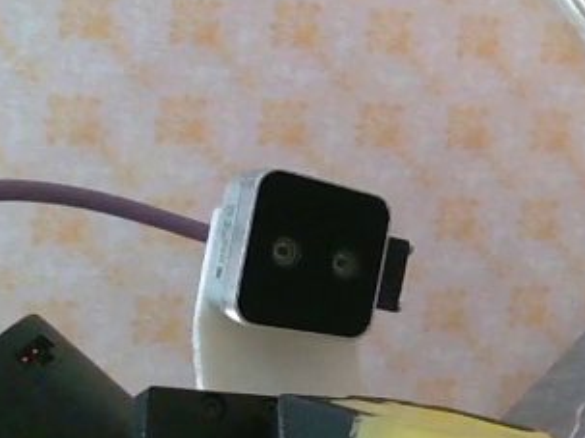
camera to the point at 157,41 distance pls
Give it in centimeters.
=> 74.1 cm
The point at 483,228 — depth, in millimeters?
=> 772 mm
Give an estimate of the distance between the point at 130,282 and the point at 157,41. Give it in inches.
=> 8.8 in
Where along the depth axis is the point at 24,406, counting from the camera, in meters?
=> 0.234 m
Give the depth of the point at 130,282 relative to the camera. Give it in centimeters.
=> 72.8 cm
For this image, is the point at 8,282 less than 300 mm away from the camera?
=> nope
